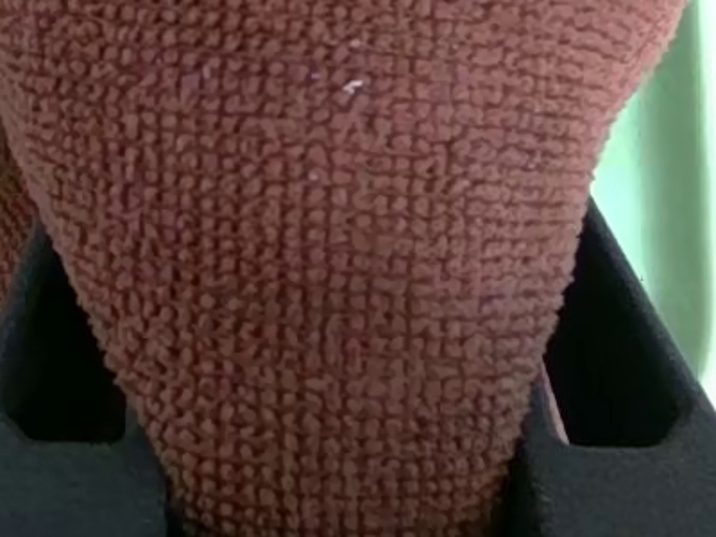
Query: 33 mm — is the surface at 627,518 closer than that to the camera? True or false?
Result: false
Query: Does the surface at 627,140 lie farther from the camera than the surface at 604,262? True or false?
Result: true
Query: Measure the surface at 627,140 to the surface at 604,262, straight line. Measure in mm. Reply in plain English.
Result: 86 mm
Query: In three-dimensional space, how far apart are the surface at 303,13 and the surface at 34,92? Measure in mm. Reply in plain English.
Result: 17 mm or so.
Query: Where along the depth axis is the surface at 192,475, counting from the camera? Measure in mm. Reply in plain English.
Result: I'd say 73 mm.
